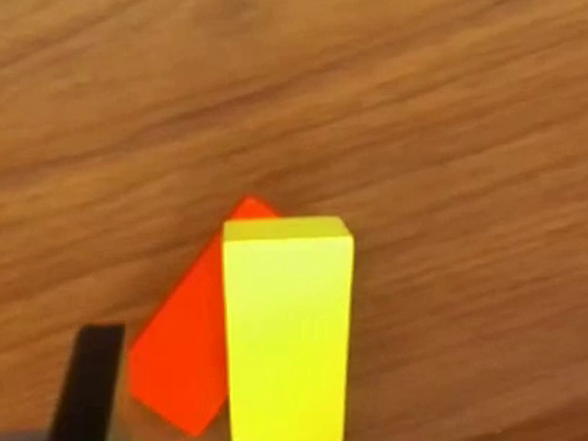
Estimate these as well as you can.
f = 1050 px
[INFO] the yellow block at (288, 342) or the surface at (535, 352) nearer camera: the yellow block at (288, 342)
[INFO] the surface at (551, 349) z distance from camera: 297mm
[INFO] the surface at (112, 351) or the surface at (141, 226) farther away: the surface at (141, 226)
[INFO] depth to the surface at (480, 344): 296mm
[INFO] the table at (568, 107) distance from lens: 285mm
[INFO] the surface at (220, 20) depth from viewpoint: 279mm
